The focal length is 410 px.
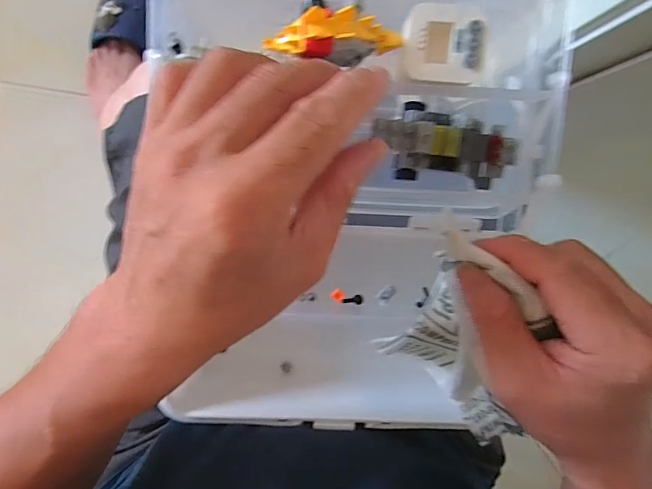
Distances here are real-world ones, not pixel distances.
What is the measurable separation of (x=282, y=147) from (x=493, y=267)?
14.5cm

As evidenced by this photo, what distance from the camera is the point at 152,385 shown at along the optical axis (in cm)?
18.8

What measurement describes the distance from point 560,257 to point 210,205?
177 millimetres

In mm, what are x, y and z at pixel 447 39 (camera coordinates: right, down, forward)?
(66, -112, 225)

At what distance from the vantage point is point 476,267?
24.0 centimetres

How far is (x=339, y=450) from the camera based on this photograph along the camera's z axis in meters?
0.30

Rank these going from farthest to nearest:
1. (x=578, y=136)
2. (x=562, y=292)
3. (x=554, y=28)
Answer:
(x=578, y=136) → (x=554, y=28) → (x=562, y=292)

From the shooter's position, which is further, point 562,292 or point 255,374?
point 255,374

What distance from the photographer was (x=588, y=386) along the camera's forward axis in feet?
0.67

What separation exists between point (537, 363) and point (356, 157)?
0.14 meters

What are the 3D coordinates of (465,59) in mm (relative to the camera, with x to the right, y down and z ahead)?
(75, -100, 224)

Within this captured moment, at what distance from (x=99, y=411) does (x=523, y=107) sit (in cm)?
27.6

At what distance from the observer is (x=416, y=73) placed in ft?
0.76

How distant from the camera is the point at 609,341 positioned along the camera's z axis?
0.19 m

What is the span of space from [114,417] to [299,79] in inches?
6.91

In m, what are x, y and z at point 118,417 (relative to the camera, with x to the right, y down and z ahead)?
(-0.098, 0.082, 0.194)

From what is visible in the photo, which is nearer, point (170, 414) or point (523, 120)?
point (523, 120)

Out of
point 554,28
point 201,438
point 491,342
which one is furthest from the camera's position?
point 554,28

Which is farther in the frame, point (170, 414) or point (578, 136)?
point (578, 136)

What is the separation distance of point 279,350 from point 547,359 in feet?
0.77

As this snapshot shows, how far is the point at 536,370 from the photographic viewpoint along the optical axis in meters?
0.22

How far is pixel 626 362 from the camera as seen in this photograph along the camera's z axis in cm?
19.1

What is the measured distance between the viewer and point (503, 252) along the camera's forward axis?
0.756 ft
